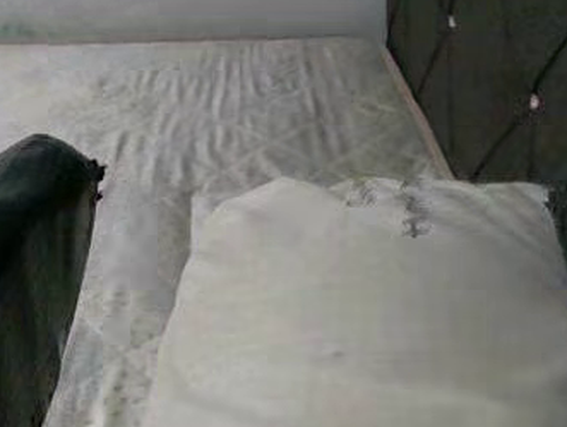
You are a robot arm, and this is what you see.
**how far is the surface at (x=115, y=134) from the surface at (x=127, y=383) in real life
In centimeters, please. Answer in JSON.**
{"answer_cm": 45.7}

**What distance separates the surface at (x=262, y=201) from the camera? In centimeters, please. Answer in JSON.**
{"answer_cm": 62.3}

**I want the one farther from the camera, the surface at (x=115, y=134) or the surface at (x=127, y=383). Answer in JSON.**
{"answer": "surface at (x=115, y=134)"}

